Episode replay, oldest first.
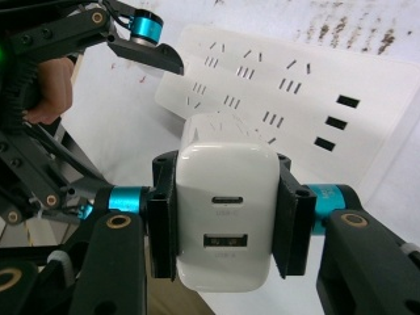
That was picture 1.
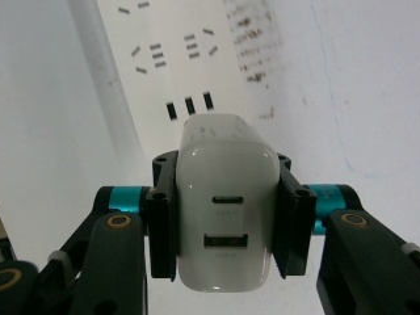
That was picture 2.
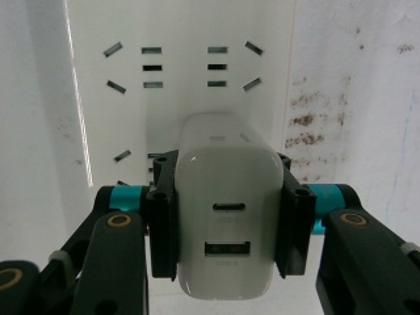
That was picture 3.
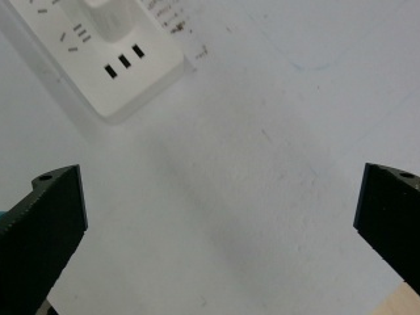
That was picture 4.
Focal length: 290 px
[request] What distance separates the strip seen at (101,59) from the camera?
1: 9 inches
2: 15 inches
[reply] 1
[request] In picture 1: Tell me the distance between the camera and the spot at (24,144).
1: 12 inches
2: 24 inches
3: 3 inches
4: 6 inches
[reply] 4
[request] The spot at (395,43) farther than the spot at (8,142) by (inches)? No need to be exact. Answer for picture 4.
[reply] 2 inches
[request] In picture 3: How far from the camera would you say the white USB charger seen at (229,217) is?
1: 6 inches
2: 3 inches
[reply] 2
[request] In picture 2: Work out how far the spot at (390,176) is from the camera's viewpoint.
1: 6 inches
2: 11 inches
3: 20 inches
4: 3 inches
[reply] 2
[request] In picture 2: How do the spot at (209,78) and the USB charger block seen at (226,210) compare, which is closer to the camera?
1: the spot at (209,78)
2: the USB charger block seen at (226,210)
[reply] 2
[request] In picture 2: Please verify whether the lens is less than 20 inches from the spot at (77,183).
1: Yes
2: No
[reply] 1
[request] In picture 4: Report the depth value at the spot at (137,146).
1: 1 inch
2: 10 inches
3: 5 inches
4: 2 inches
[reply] 2
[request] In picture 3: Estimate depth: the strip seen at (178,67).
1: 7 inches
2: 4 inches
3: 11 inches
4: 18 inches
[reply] 2
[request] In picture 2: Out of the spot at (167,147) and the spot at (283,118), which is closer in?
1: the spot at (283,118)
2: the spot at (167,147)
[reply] 2
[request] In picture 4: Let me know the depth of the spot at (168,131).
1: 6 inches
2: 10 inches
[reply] 2
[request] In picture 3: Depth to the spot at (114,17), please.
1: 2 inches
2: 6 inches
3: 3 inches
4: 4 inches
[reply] 4
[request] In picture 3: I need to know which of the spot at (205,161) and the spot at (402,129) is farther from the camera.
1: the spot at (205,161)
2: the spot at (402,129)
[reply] 2
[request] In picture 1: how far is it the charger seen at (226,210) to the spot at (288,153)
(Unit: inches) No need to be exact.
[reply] 5 inches
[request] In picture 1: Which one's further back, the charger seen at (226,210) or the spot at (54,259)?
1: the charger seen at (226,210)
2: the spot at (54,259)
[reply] 1
